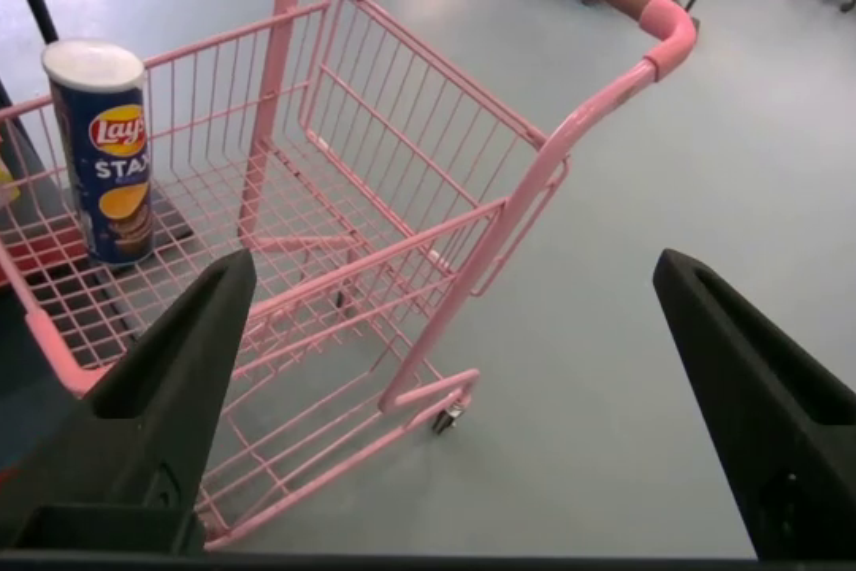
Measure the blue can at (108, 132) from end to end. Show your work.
Actual size ≈ 20.5 cm
Endpoints: (87, 40), (138, 260)
Size in pixels = √((138 - 87)² + (260 - 40)²) = 226 px
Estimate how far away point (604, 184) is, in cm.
170.4
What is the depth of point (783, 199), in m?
1.890
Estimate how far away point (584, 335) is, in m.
1.326
